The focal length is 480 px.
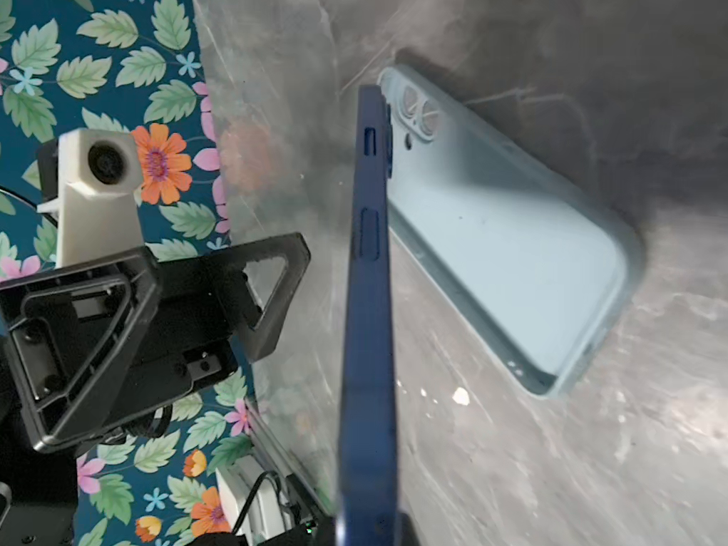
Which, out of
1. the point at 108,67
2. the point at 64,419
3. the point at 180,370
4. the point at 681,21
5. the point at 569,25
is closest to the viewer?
the point at 681,21

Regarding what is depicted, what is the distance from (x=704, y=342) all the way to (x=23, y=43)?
2.571 ft

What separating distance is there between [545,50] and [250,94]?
36.3 cm

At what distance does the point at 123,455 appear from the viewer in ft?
2.38

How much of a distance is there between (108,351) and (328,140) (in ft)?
0.62

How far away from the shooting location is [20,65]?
61.8 cm

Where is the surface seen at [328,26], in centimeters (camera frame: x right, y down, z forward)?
(-2.2, -14.4, 29.6)

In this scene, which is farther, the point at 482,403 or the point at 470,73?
the point at 482,403

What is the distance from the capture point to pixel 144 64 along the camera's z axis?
69.1cm

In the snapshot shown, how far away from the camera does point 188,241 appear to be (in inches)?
29.78

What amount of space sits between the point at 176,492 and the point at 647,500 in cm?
77.7

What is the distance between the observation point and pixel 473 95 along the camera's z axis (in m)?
0.20

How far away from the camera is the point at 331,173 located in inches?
12.97

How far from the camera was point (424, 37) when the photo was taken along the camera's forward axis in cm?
21.8

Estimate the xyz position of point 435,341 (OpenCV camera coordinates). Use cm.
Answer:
(3.8, 3.4, 25.5)

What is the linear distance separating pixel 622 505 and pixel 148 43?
30.10 inches

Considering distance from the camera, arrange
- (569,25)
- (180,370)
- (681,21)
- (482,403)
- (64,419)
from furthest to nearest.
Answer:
(180,370), (482,403), (64,419), (569,25), (681,21)

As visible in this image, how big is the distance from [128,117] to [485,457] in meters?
0.68

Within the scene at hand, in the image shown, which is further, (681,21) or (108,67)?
(108,67)

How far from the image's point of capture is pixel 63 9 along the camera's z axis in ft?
2.08

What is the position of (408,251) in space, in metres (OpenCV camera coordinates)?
(0.024, -0.011, 0.256)

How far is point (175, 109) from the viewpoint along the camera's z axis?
2.361 feet

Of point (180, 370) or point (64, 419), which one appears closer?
point (64, 419)
